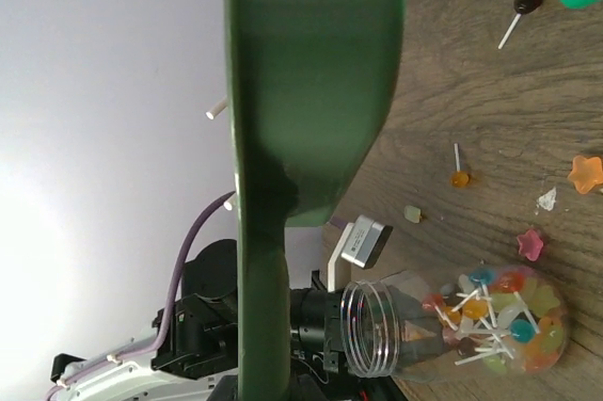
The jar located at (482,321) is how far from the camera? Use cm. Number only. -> 25.6
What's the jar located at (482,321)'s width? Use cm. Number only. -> 7.0
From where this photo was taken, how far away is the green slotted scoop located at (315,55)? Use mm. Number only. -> 66
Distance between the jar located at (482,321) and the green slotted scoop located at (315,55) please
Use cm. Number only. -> 24.3
